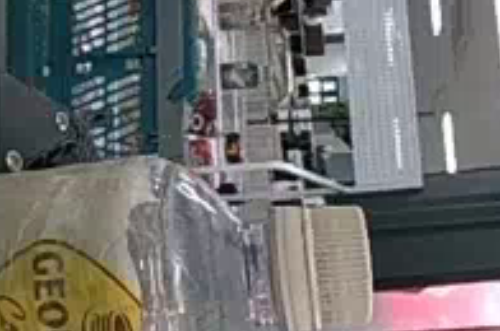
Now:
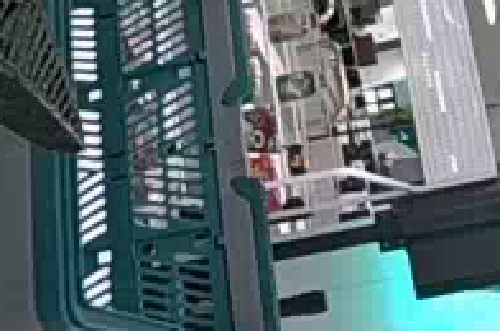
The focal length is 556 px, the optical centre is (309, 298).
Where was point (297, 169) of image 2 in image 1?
[233, 157]
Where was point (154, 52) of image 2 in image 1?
[106, 39]
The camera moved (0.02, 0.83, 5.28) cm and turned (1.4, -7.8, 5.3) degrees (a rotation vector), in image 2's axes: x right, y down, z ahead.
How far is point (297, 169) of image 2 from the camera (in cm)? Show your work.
Same point in image 1: (233, 157)
Lens distortion: small
With the camera's turn undone = (233, 157) rotated by (-1.4, 7.8, -5.3) degrees = (297, 177)
Disparity in y = 177 - 169 = 8 px, too small to triangulate
Estimated depth ≈ 143.8 cm
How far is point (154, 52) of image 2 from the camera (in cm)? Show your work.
Same point in image 1: (106, 39)
Lens distortion: small
With the camera's turn undone = (106, 39) rotated by (-1.4, 7.8, -5.3) degrees = (169, 81)
Disparity in y = 81 - 52 = 29 px
Pixels from centre = 81 - 298 = -217 px
Depth = (focal length × move down - pixels from centre × move ahead) / disparity = (556 × 0.83 - (-217) × 5.28) / 29 = (461.48 - (-1145.76)) / 29 = 1607.24 / 29 = 55.4 cm
